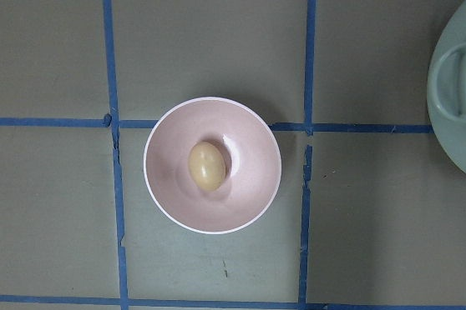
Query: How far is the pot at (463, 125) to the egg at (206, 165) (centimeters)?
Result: Roughly 27.0 cm in a straight line.
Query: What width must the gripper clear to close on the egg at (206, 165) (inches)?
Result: 1.7 in, roughly.
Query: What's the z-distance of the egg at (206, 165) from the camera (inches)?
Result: Estimated at 17.4 in.
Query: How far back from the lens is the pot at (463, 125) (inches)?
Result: Approximately 14.5 in.
